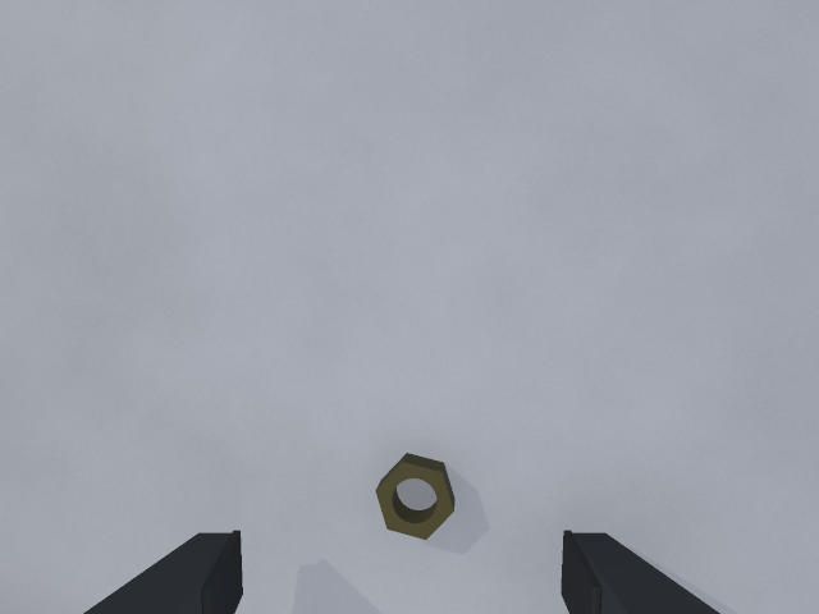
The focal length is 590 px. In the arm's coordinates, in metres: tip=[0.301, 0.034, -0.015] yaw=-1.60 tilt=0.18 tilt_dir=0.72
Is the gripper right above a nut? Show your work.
Nut: pixel (403, 513)
Going straight down, the gripper lands at: (407, 542)
Offset right in the picture ~ 0.000 m
Offset up in the picture ~ 0.009 m
Picture right, in the arm's axes = (cos(yaw), sin(yaw)) = (cos(-1.60), sin(-1.60)) = (-0.029, -1.000)
Picture up, in the arm's axes = (-sin(yaw), cos(yaw)) = (1.000, -0.029)
Move = offset right * picture right + offset up * picture up = 0.000 * (-0.029, -1.000) + 0.009 * (1.000, -0.029) = (0.009, 0.000) m
New position = tip + move = (0.301, 0.034) + (0.009, 0.000) = (0.310, 0.034) m
Distance to move = sqrt(0.009**2 + 0.000**2) = 0.009 m
Lined up (within 0.02 m)? 0.009 < 0.02, so yes
